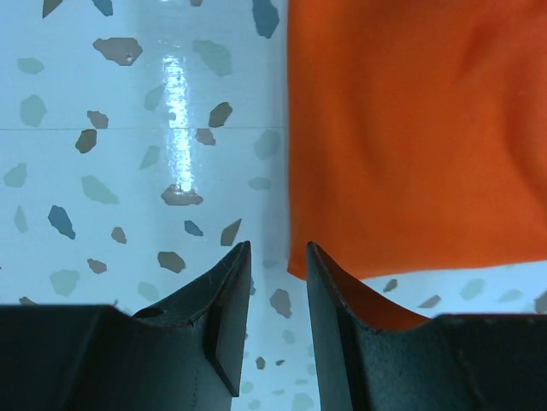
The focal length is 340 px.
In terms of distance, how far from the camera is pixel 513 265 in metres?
0.192

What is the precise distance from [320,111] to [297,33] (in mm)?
34

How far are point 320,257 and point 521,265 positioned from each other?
0.144 meters

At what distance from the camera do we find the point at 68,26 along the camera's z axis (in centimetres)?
14.6

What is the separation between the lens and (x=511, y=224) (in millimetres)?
175

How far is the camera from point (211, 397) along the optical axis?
0.242 ft

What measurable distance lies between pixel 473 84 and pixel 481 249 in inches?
3.44

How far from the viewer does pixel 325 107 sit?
0.154 meters

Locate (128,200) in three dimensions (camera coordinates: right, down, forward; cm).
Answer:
(-7.9, -0.5, 17.4)

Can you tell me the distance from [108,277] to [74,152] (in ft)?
0.234

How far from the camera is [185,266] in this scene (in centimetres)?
18.8

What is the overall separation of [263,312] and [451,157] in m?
0.132

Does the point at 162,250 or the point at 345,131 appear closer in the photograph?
the point at 345,131

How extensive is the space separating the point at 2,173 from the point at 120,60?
0.280 feet

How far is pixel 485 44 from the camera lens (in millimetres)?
144

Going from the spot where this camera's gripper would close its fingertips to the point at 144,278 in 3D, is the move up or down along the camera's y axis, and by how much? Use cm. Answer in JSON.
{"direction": "down", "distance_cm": 2.1}

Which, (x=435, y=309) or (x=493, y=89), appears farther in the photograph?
(x=435, y=309)

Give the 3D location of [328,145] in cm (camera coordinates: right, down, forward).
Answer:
(2.3, -3.1, 15.8)

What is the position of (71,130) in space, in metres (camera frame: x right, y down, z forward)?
(-0.101, -0.039, 0.161)

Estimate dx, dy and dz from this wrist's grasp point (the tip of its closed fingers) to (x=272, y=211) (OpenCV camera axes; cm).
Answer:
(-0.3, -1.8, 2.9)

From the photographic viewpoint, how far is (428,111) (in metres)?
0.154

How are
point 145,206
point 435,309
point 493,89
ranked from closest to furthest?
1. point 493,89
2. point 145,206
3. point 435,309

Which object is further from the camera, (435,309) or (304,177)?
(435,309)

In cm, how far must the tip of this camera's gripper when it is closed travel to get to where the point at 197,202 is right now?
5.4

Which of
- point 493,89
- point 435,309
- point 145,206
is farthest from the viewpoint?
point 435,309

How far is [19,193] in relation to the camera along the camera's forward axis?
17.2 cm

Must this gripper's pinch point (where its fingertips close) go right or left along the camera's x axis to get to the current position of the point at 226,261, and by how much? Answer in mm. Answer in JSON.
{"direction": "left", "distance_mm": 18}
